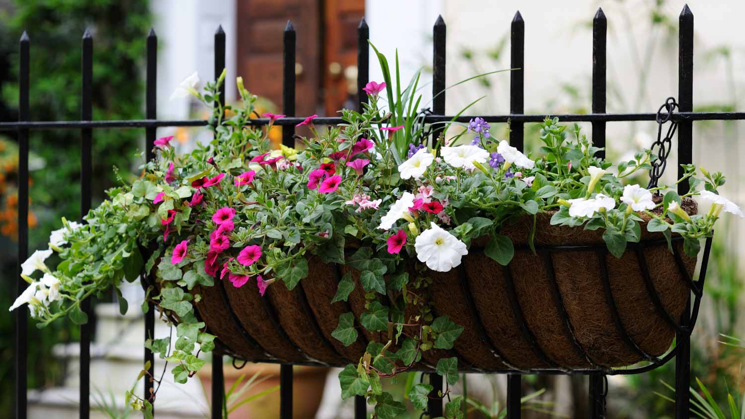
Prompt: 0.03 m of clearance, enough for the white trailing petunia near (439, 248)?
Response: No

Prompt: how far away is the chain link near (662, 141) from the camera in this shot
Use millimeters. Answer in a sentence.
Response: The camera is separated from the chain link near (662, 141) by 1541 mm.

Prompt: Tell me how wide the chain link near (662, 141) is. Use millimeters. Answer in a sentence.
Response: To grasp the chain link near (662, 141), the gripper must open about 28 mm.

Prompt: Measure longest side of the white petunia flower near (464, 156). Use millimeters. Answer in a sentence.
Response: In the real world, the longest dimension of the white petunia flower near (464, 156) is about 61 mm.

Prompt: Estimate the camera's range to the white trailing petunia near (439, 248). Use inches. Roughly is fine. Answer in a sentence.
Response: From where the picture was taken, the white trailing petunia near (439, 248) is about 53 in away.

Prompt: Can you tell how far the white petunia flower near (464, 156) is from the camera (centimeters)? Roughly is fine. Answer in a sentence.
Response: The distance from the camera to the white petunia flower near (464, 156) is 141 cm.

